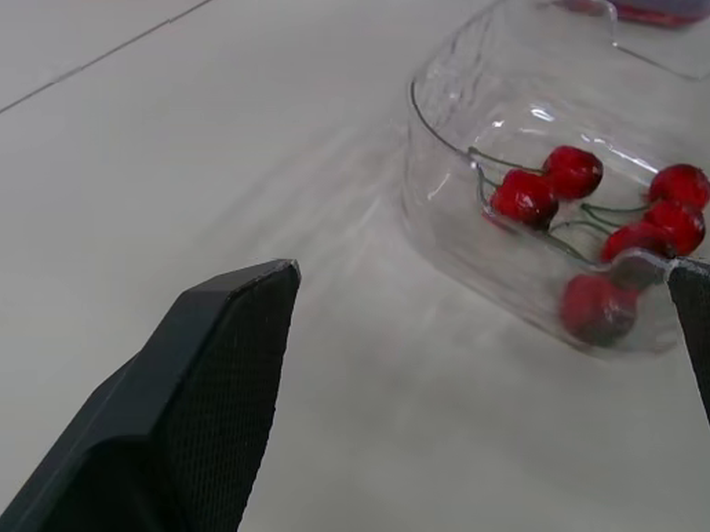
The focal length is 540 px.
<question>Teleop here, how wide is the cherry near [574, 171] so I can set the jaws? Round it.</question>
<answer>3 centimeters</answer>
